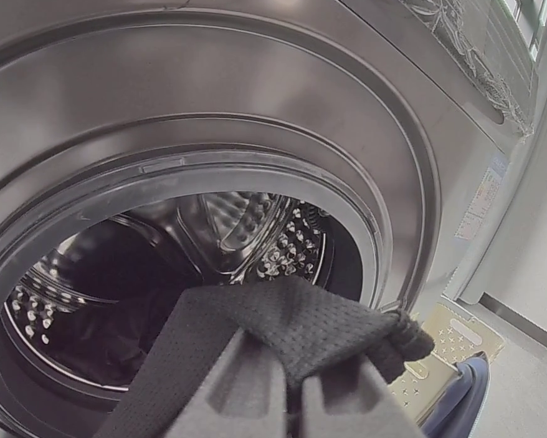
Between the spot at pixel (388, 115) and the spot at pixel (136, 30), the greater distance from the camera belongs to the spot at pixel (388, 115).
From where the picture was taken, the spot at pixel (77, 31) is about 102 mm away.
The spot at pixel (431, 148) is more remote from the camera than the spot at pixel (34, 135) by 113 mm.
From the spot at pixel (136, 30) to the spot at pixel (77, 31) it is 24 mm.
